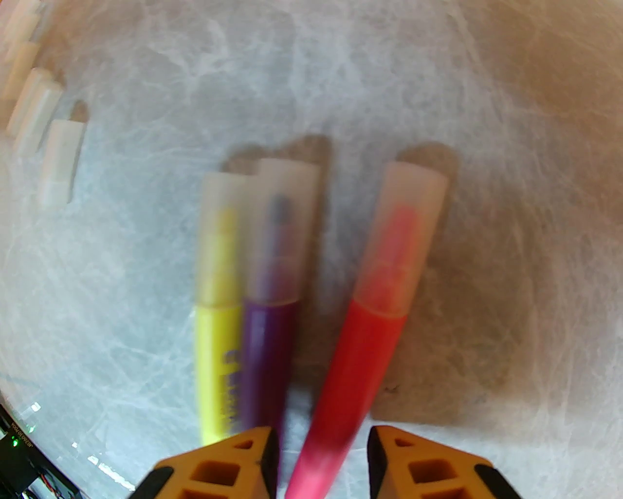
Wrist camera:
Which way does the capped pink pen near 370,341 slide in the picture if it's pulled toward the yellow pen near 216,365, right or left?
=> Left
Would moving the capped pink pen near 370,341 rightward in the camera view bring it horizontally closer to the yellow pen near 216,365?
=> No
